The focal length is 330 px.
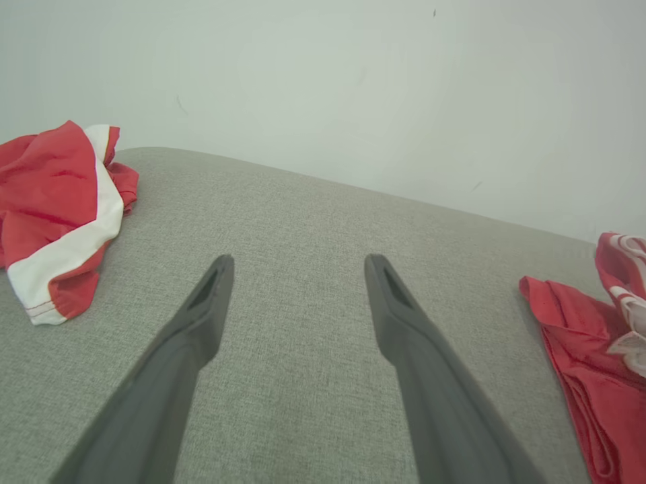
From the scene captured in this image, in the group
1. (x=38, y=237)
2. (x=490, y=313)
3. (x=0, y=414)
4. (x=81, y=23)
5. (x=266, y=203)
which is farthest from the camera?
(x=81, y=23)

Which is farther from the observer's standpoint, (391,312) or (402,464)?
(402,464)

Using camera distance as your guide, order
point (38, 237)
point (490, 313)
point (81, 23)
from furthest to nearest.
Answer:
point (81, 23), point (490, 313), point (38, 237)

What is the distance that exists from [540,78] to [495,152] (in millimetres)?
129

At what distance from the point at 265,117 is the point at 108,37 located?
315mm

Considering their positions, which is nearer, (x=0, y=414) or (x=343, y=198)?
(x=0, y=414)

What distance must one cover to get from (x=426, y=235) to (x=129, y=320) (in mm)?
310

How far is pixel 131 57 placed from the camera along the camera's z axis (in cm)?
57.1

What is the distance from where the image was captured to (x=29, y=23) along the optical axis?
0.546 m

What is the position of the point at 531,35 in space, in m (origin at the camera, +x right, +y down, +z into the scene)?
(0.324, -0.323, 0.531)

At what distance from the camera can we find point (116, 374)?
0.173 metres

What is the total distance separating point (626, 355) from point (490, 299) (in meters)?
0.099

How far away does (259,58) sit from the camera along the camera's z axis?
1.853 ft

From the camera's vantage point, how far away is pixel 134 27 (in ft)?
1.799

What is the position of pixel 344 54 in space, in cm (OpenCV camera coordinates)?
(3.6, -31.3, 55.7)

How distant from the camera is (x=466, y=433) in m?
0.063

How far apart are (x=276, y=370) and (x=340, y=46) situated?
541 millimetres

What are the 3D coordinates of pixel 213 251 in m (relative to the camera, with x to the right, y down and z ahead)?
(-0.092, 0.008, 0.270)

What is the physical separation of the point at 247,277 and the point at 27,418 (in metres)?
0.156

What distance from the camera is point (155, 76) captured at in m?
0.584

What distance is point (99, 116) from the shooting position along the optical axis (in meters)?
0.618

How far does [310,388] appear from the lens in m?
0.195

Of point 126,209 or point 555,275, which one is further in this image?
point 555,275
